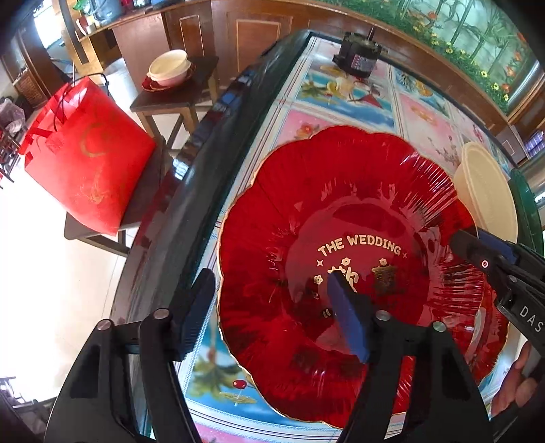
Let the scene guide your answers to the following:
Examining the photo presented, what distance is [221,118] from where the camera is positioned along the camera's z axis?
177 mm

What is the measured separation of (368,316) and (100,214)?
0.447 meters

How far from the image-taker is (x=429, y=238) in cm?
14.1

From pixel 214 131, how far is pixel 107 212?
324 millimetres

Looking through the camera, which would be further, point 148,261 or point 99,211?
point 99,211

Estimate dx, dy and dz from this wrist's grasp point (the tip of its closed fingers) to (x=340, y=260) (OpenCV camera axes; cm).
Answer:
(5.0, -0.8, 1.1)

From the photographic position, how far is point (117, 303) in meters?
0.122

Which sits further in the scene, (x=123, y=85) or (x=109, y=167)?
(x=123, y=85)

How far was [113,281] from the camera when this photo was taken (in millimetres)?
753

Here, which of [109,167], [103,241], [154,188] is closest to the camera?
[109,167]

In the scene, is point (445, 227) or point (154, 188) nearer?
point (445, 227)

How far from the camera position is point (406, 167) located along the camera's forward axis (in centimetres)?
13.2

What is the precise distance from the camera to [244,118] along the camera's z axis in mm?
178

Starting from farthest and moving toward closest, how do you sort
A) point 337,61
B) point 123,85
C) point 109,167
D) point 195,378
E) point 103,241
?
1. point 123,85
2. point 103,241
3. point 109,167
4. point 337,61
5. point 195,378

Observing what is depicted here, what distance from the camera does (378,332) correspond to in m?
0.065

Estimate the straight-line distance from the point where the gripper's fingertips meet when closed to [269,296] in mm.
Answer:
12

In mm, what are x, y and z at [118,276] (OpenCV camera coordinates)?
(-704, 248, 763)

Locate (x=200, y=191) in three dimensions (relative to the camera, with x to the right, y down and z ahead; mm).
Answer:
(-53, -24, 152)

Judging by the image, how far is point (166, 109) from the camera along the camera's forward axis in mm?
545

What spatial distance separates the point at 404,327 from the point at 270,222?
0.305 feet

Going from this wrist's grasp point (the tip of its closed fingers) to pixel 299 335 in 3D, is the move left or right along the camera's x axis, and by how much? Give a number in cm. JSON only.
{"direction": "right", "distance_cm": 2.0}

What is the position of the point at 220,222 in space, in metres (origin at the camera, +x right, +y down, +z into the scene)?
(-0.036, 0.000, 0.148)

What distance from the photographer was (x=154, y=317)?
2.69 inches

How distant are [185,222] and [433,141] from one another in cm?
30.4

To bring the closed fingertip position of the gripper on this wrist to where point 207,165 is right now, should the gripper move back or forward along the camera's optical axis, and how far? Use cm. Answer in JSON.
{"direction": "forward", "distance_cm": 2.8}

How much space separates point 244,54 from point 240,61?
0.163ft

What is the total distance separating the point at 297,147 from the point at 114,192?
15.29 inches
